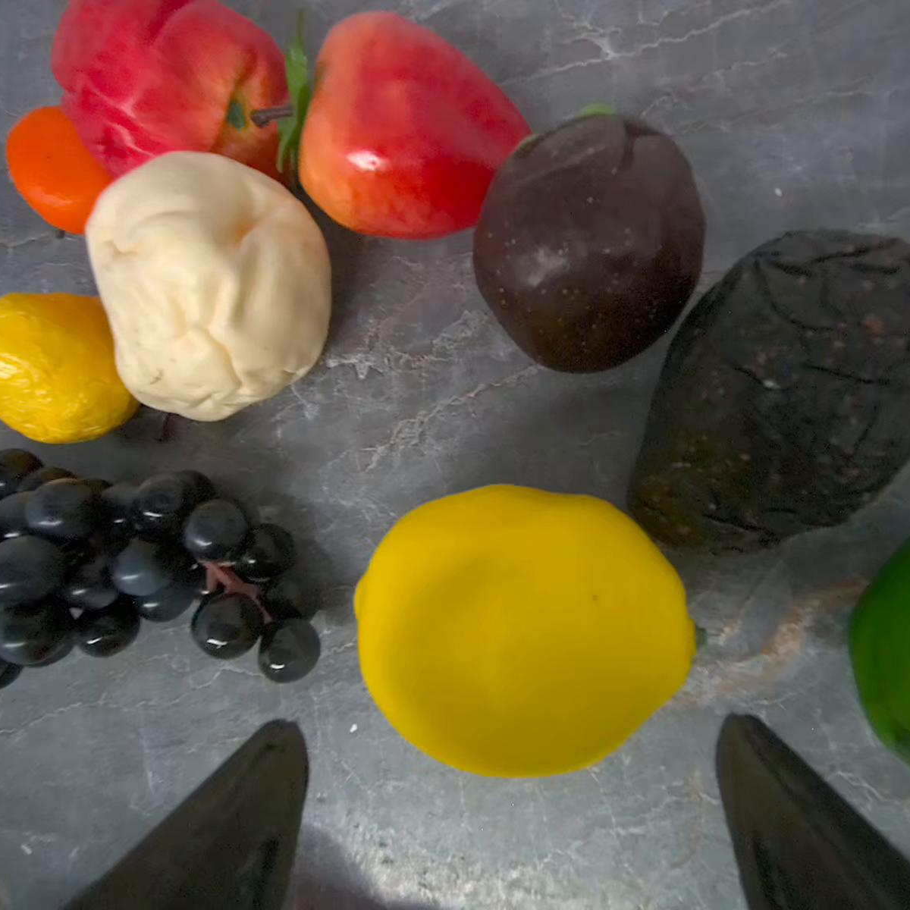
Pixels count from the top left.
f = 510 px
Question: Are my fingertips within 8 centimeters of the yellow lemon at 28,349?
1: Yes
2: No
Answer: 2

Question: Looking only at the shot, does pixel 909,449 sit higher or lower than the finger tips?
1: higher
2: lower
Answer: 1

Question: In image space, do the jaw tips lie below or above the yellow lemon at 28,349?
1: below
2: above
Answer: 1

